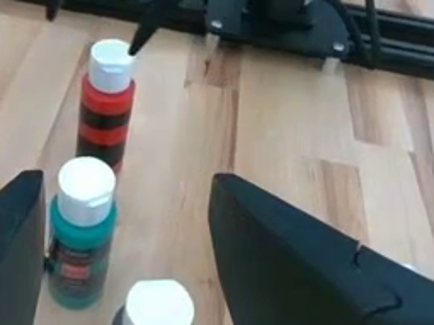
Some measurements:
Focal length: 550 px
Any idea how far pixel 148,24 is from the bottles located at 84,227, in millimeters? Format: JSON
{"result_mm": 108}
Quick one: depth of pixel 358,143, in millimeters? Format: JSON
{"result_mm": 471}
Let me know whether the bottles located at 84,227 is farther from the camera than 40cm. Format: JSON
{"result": false}
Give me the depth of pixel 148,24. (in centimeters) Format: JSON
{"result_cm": 28.0}
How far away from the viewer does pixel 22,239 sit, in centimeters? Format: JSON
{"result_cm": 7.7}
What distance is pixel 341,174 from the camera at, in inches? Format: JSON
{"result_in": 17.5}
